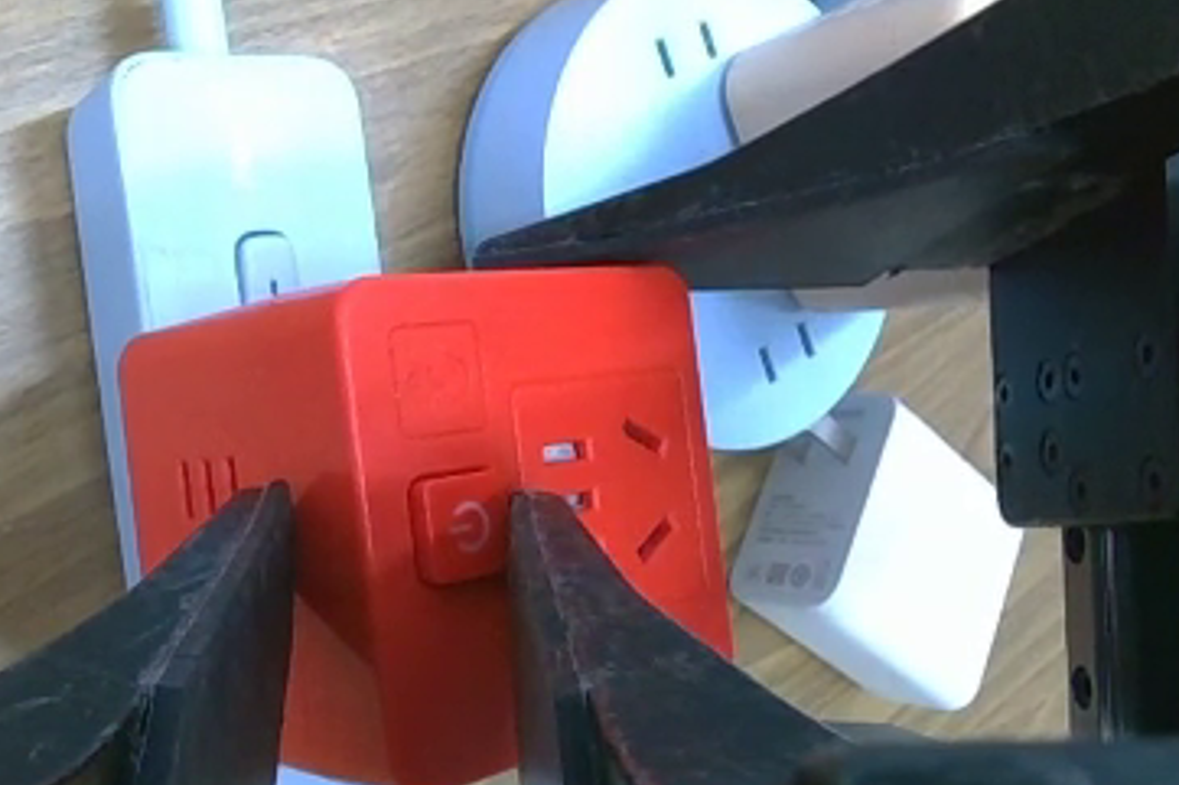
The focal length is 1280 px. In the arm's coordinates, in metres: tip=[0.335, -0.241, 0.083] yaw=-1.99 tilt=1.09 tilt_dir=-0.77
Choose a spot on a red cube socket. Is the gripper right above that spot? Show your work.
Red cube socket: pixel (408, 399)
Where the gripper would land: (399, 515)
Error right in the image ≈ -0.003 m
Error up in the image ≈ 0.014 m
Image right, in the arm's axes = (cos(yaw), sin(yaw)) = (cos(-1.99), sin(-1.99)) = (-0.407, -0.913)
Image up, in the arm's axes = (-sin(yaw), cos(yaw)) = (0.913, -0.407)
Move = error right · image right + error up · image up = -0.003 · (-0.407, -0.913) + 0.014 · (0.913, -0.407) = (0.014, -0.003) m
Goal = tip + move = (0.335, -0.241) + (0.014, -0.003) = (0.349, -0.244) m
Distance to move = √(0.014² + (-0.003)²) = 0.014 m
Lined up (within 0.02 m)? 0.014 < 0.02, so yes
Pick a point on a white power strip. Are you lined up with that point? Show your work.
White power strip: pixel (219, 164)
Where the gripper would land: (399, 515)
Error right in the image ≈ -0.001 m
Error up in the image ≈ 0.054 m
Image right, in the arm's axes = (cos(yaw), sin(yaw)) = (cos(-1.99), sin(-1.99)) = (-0.407, -0.913)
Image up, in the arm's axes = (-sin(yaw), cos(yaw)) = (0.913, -0.407)
Move = error right · image right + error up · image up = -0.001 · (-0.407, -0.913) + 0.054 · (0.913, -0.407) = (0.050, -0.021) m
Goal = tip + move = (0.335, -0.241) + (0.050, -0.021) = (0.385, -0.262) m
Distance to move = √(0.050² + (-0.021)²) = 0.054 m
Lined up (within 0.02 m)? 0.054 ≥ 0.02, so no
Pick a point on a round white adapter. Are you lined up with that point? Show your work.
Round white adapter: pixel (604, 99)
Where the gripper would land: (399, 515)
Error right in the image ≈ 0.075 m
Error up in the image ≈ 0.077 m
Image right, in the arm's axes = (cos(yaw), sin(yaw)) = (cos(-1.99), sin(-1.99)) = (-0.407, -0.913)
Image up, in the arm's axes = (-sin(yaw), cos(yaw)) = (0.913, -0.407)
Move = error right · image right + error up · image up = 0.075 · (-0.407, -0.913) + 0.077 · (0.913, -0.407) = (0.040, -0.100) m
Goal = tip + move = (0.335, -0.241) + (0.040, -0.100) = (0.375, -0.341) m
Distance to move = √(0.040² + (-0.100)²) = 0.108 m
Lined up (within 0.02 m)? 0.108 ≥ 0.02, so no
